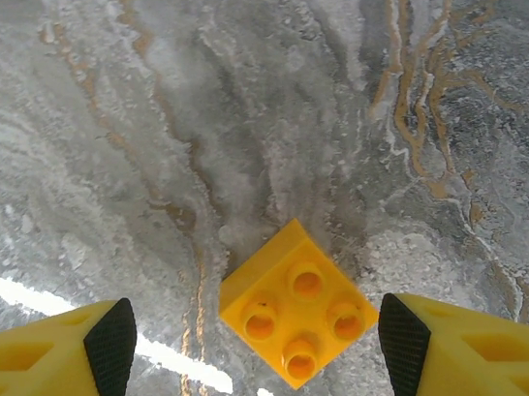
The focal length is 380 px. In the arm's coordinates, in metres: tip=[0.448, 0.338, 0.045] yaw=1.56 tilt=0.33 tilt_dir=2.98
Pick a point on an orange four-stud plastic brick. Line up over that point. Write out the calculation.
Orange four-stud plastic brick: at (295, 315)
Going straight down, the gripper lands at: (254, 301)
Gap right in the picture ~ 0.011 m
Gap up in the picture ~ -0.004 m
Picture right, in the arm's axes = (cos(yaw), sin(yaw)) = (cos(1.56), sin(1.56)) = (0.011, 1.000)
Picture up, in the arm's axes = (-sin(yaw), cos(yaw)) = (-1.000, 0.011)
Move = gap right * picture right + gap up * picture up = 0.011 * (0.011, 1.000) + (-0.004) * (-1.000, 0.011) = (0.004, 0.011) m
Goal = tip + move = (0.448, 0.338) + (0.004, 0.011) = (0.452, 0.349) m
Distance to move = sqrt(0.004**2 + 0.011**2) = 0.012 m
Lined up to begin with (within 0.02 m)? 0.012 < 0.02, so yes
